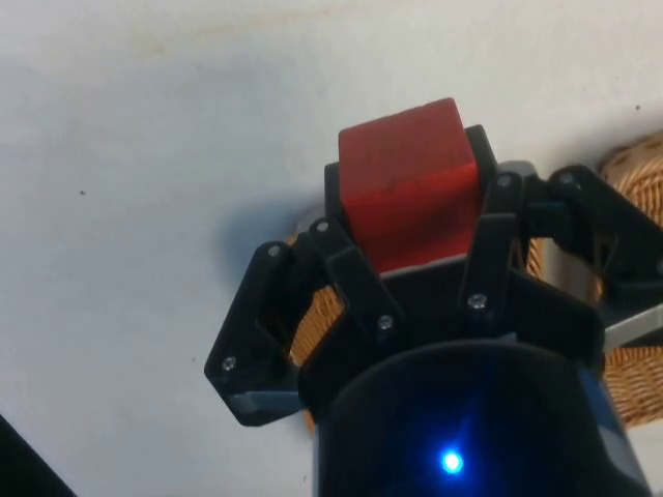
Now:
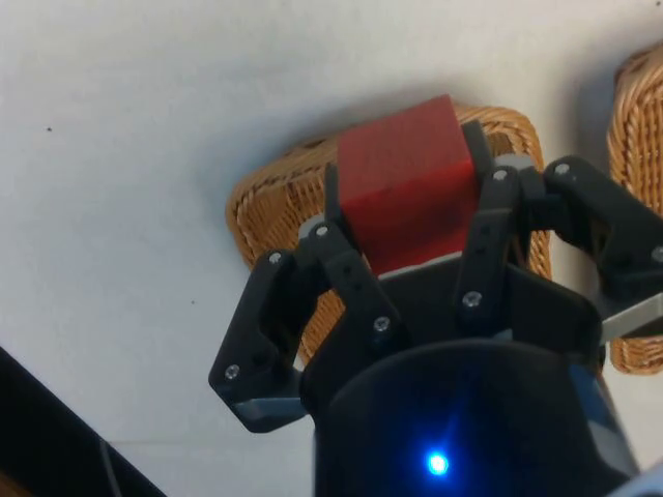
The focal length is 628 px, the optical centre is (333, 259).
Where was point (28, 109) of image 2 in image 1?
[66, 173]
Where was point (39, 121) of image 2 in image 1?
[77, 185]
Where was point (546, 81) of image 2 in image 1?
[539, 167]
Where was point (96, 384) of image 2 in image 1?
[84, 442]
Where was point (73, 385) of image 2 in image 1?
[60, 443]
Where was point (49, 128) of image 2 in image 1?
[82, 191]
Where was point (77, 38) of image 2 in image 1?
[125, 112]
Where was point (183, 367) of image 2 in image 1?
[176, 423]
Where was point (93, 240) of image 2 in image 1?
[107, 298]
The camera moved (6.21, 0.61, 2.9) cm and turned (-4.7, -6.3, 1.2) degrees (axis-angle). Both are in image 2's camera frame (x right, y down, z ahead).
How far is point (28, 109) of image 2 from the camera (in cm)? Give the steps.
Same point in image 1: (66, 173)
Lens distortion: small
With the camera's turn undone = (66, 173) rotated by (4.7, 6.3, -1.2) degrees = (139, 129)
Disparity in x = 139 - 28 = 111 px
Pixels from centre = 139 - 333 = -194 px
Depth = (focal length * move right - pixels from centre * move ahead) / disparity = (628 * 6.21 - (-194) * 2.9) / 111 = (3899.88 - (-562.6)) / 111 = 4462.48 / 111 = 40.2 cm
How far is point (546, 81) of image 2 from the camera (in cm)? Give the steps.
Same point in image 1: (539, 167)
Lens distortion: small
With the camera's turn undone = (539, 167) rotated by (4.7, 6.3, -1.2) degrees = (620, 103)
Disparity in x = 620 - 546 = 74 px
Pixels from centre = 620 - 333 = 287 px
Depth = (focal length * move right - pixels from centre * move ahead) / disparity = (628 * 6.21 - 287 * 2.9) / 74 = (3899.88 - 832.3) / 74 = 3067.58 / 74 = 41.5 cm
